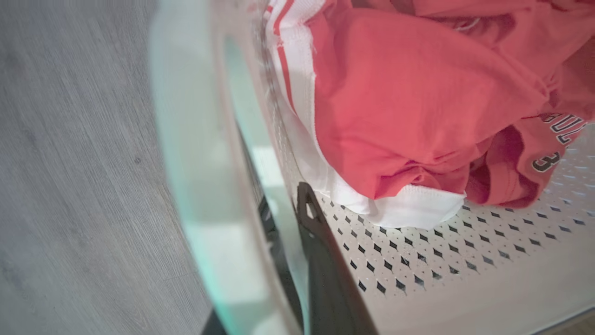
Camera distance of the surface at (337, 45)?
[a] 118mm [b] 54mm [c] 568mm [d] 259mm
a
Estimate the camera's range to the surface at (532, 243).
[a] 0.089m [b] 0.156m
b
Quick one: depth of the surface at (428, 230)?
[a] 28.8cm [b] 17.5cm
b
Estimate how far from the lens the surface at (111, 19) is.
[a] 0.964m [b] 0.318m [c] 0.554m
b
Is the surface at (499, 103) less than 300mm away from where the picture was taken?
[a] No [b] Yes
b
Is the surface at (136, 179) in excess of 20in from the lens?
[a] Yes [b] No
b
